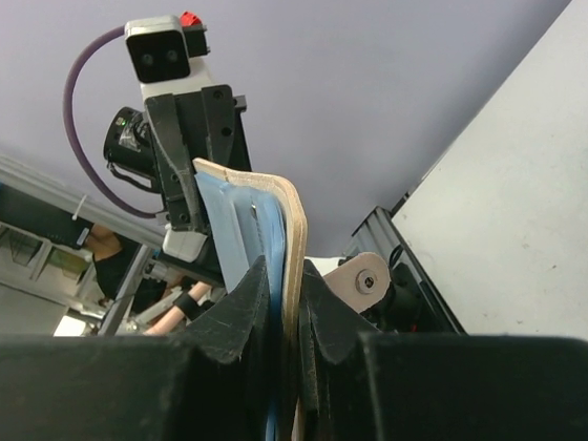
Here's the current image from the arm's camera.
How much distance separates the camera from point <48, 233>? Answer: 893 mm or so.
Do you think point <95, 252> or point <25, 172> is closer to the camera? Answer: That would be point <25, 172>.
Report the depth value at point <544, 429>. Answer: Point <544, 429> sits about 29 mm away.
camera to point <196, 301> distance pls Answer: 984 mm.
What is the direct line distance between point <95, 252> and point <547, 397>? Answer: They're about 1806 mm apart.
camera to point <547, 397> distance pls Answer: It's roughly 31 mm from the lens.
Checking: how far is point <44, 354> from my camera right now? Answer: I'd say 32 mm.
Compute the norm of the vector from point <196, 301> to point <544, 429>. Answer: roughly 1003 mm
